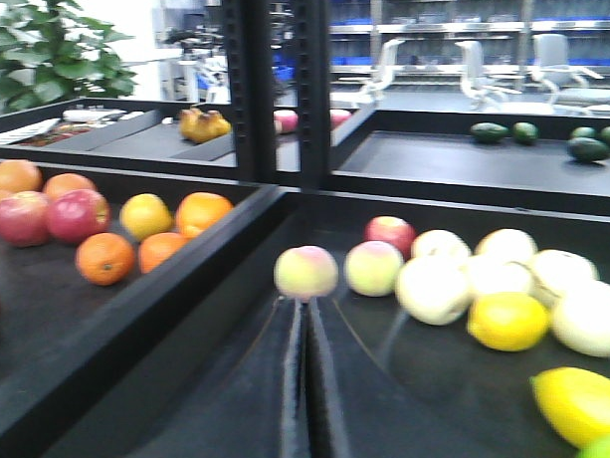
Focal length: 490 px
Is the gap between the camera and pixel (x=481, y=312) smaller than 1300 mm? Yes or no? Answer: yes
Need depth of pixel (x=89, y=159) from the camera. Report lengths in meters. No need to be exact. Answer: 1.15 m
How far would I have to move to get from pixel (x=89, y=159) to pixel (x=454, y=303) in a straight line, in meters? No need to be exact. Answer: 0.91 m
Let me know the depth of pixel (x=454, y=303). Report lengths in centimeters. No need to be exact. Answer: 59 cm
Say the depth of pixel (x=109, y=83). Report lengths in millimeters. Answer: 2717 mm
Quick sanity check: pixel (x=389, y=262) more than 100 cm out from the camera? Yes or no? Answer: no
